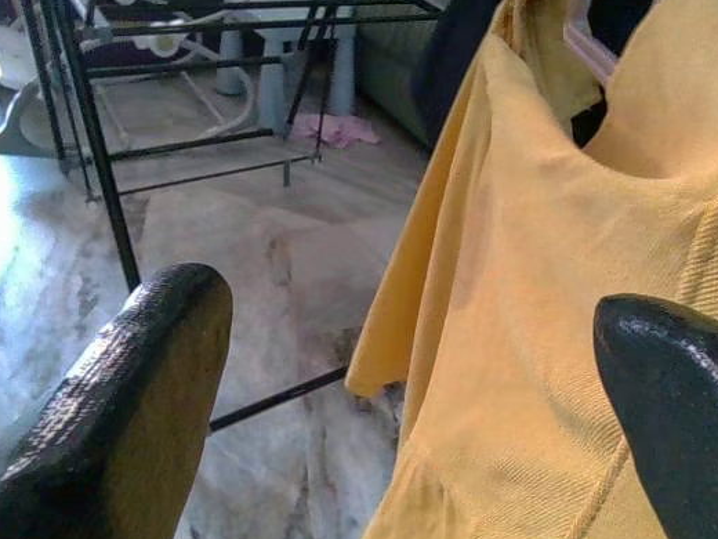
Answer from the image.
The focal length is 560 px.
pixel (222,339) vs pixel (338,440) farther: pixel (338,440)
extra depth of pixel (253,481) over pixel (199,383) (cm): 67.1
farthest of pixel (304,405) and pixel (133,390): pixel (304,405)
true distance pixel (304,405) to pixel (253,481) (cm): 13.6
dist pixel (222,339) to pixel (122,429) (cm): 3.8
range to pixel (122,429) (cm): 6.1
